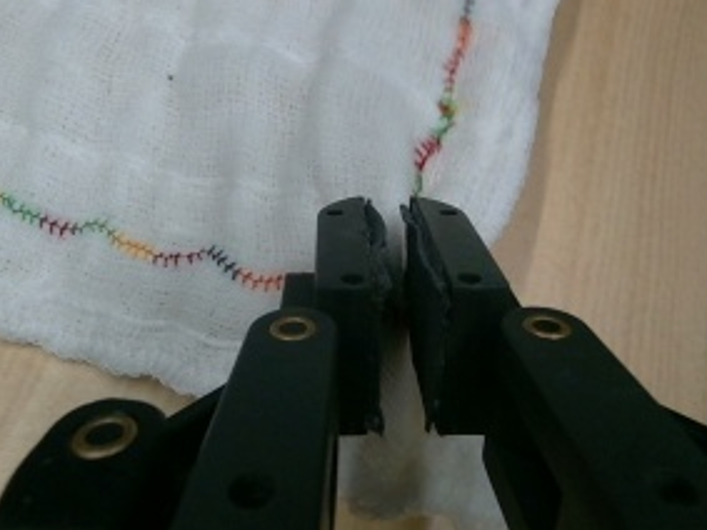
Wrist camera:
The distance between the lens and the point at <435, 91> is 0.140 metres.
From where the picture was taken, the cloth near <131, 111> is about 0.146 metres away.
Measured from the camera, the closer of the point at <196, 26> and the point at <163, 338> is the point at <163, 338>.
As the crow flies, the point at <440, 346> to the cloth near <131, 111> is 0.111 metres.
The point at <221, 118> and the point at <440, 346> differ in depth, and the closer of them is the point at <440, 346>.
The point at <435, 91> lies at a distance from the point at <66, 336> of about 0.109 metres.
